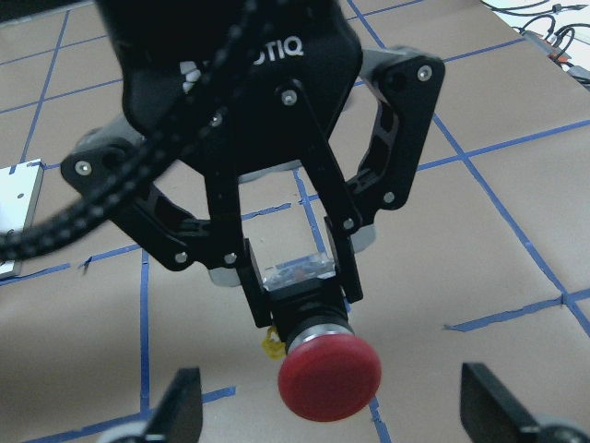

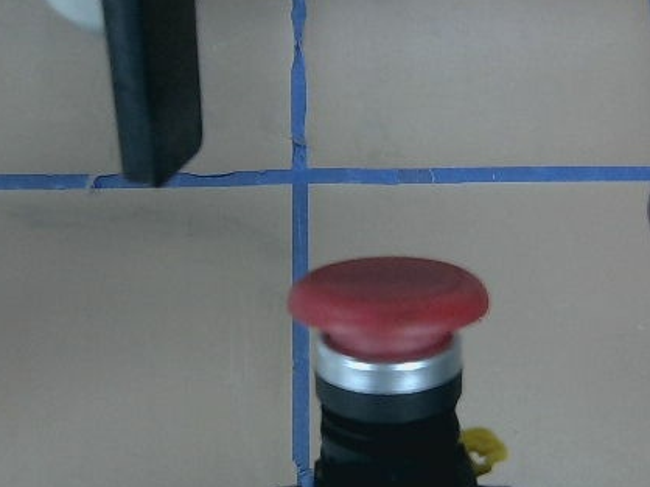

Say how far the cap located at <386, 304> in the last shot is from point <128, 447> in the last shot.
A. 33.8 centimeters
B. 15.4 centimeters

A

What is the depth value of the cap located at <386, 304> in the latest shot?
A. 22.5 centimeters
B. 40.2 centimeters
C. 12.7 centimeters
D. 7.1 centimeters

C

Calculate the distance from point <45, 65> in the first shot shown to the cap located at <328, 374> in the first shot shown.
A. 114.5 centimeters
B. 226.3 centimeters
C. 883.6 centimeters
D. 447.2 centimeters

A

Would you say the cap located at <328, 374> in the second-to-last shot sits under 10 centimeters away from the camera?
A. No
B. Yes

A

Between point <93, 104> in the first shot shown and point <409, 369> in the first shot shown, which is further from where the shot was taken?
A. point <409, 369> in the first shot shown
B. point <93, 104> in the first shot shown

B

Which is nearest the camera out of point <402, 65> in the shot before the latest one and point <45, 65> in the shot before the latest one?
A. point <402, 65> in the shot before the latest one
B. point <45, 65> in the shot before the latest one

A

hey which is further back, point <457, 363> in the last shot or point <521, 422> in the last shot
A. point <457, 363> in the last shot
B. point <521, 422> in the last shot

B

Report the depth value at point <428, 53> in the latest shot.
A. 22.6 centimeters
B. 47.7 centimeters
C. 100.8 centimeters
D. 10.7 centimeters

B

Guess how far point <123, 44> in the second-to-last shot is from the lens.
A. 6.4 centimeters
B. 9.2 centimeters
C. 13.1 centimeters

C

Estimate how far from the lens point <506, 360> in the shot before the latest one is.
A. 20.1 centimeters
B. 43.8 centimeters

B

